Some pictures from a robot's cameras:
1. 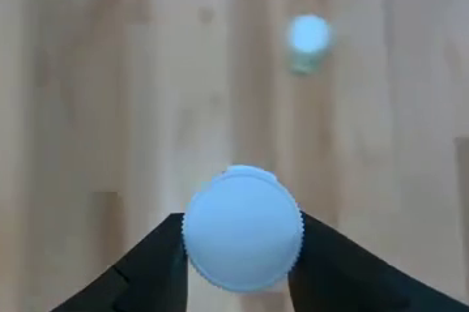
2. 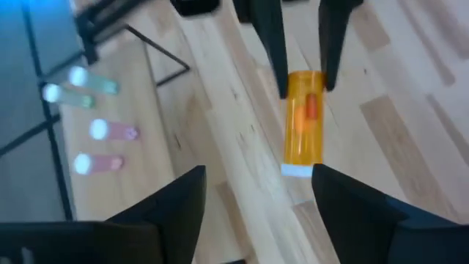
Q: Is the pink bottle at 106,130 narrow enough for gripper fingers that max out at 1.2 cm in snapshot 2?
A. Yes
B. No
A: B
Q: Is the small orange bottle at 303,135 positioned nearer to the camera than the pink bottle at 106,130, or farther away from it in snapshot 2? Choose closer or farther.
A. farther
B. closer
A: B
